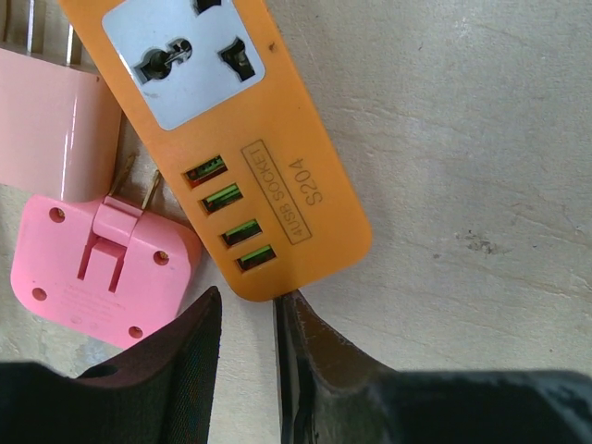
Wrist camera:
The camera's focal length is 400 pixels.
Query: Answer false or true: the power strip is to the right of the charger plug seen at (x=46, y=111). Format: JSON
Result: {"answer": "true"}
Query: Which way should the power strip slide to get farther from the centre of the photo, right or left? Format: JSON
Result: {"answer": "left"}
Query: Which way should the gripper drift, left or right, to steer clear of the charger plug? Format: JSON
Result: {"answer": "right"}
